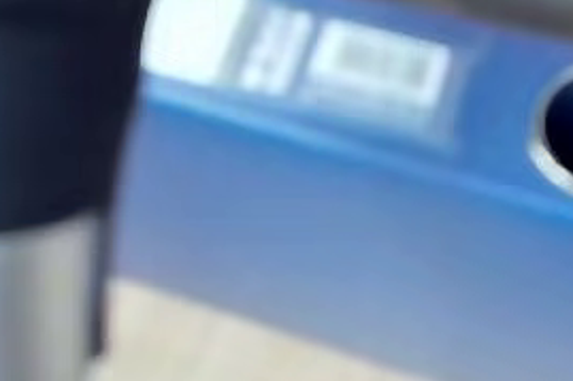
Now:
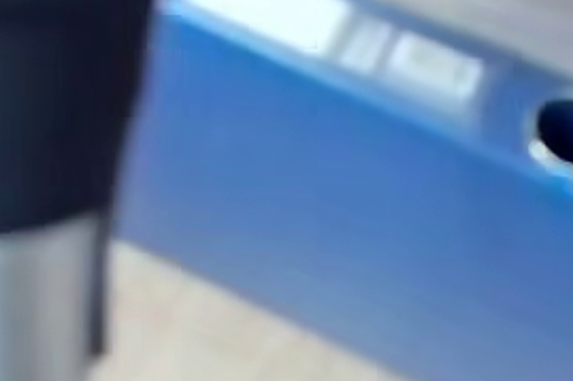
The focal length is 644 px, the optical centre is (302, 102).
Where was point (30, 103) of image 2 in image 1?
on the gripper
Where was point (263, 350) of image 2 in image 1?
out of view
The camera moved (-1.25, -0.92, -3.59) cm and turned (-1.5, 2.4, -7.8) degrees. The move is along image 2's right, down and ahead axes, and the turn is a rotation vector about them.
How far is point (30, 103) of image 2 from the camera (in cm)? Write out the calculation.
In image 1: it moves with the camera, so can't triangulate
Depth by eye ~ 5.8 cm
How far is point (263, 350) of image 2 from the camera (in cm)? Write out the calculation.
In image 1: out of view, so can't triangulate
Depth by eye ~ 42.5 cm
